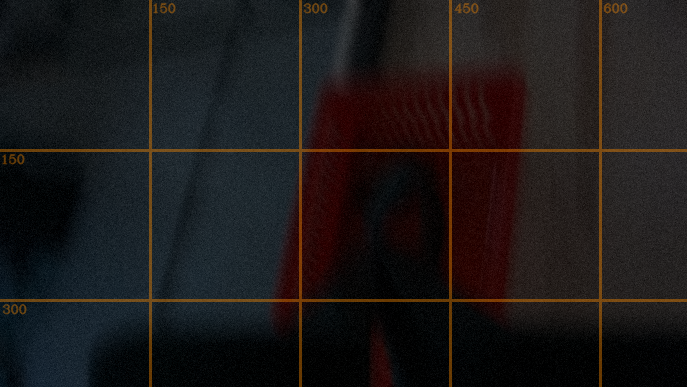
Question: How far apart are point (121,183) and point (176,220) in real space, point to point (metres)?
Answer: They're about 0.59 m apart.

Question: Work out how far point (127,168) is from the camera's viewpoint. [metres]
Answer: It's about 1.99 m away.

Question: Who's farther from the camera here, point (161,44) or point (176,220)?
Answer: Farther: point (161,44)

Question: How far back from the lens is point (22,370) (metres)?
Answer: It's roughly 2.00 m from the lens.

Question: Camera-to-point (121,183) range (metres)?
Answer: Roughly 1.97 m from the viewpoint.

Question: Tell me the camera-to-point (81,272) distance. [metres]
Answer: Close to 1.96 m.

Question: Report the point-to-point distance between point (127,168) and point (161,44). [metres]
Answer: Close to 0.80 m.

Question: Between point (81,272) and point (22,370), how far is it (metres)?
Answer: Straight line: 0.69 m.

